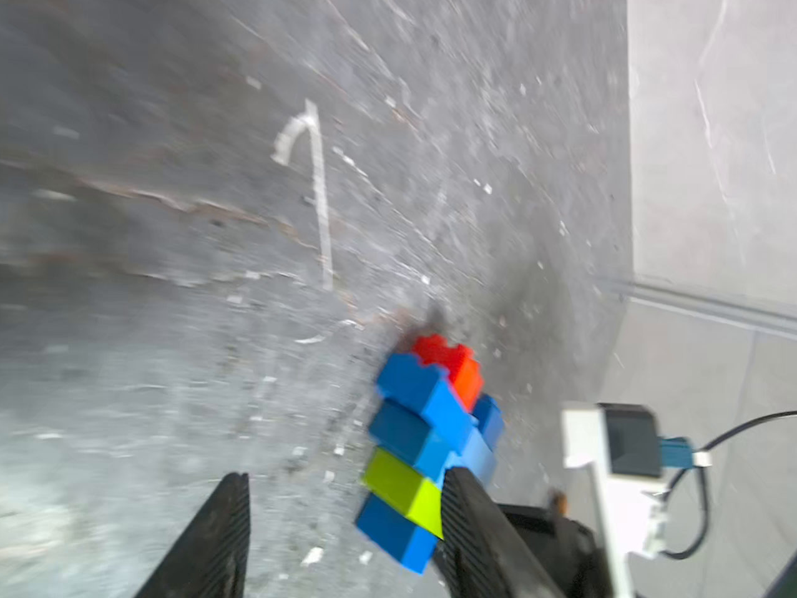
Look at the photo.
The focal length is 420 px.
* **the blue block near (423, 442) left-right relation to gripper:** Right.
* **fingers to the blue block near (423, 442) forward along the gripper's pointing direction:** 0.085 m.
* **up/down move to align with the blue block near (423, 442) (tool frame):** 0.080 m down.
